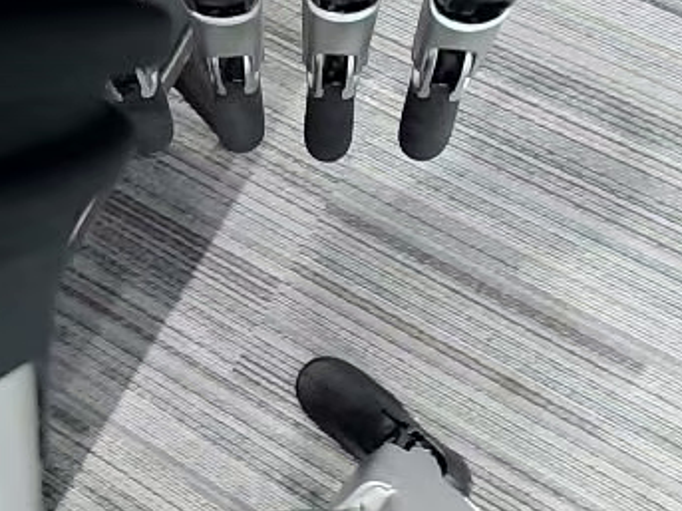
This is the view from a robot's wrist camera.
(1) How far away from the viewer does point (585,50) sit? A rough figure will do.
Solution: about 0.66 metres
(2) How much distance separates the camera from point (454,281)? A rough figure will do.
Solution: about 0.62 metres
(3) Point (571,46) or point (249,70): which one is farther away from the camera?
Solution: point (571,46)
